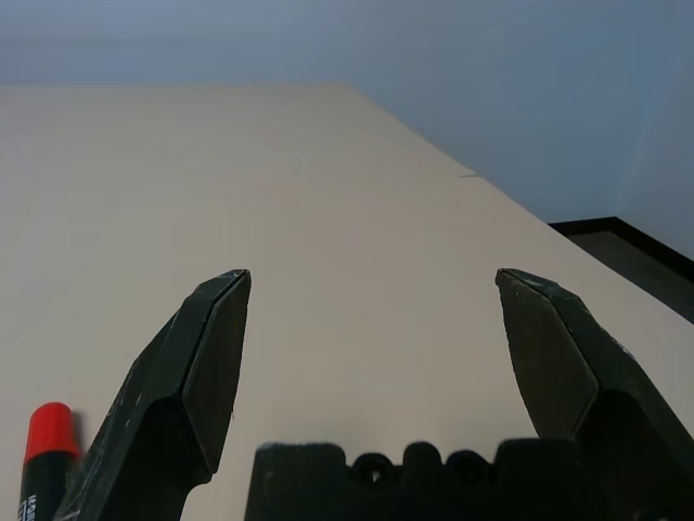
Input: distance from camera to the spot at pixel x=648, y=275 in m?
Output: 1.452m.
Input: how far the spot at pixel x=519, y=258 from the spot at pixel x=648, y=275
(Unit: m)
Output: 1.446m.
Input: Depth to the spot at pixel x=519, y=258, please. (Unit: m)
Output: 0.334m.
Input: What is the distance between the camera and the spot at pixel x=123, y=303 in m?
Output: 0.275m.
